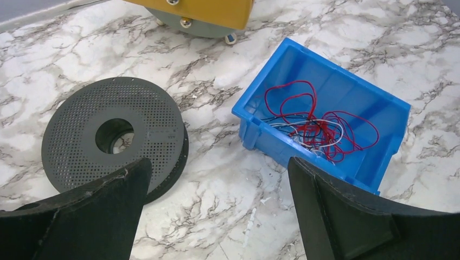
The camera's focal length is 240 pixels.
- If grasping right here misses the black perforated spool, should the retry be further to the right or left in the camera view?
(A) right (B) left
- (B)
- Would nudging the camera rightward bring the black perforated spool closer to the middle of the view?
(A) no (B) yes
- (A)
- In a per-half count of items, which half's total, left or right, does the blue bin at (347,94) not add to?
(A) right (B) left
- (B)
- To move the blue bin at (347,94) toward the middle of the image, do I slide it right or left?
(A) right (B) left
- (B)
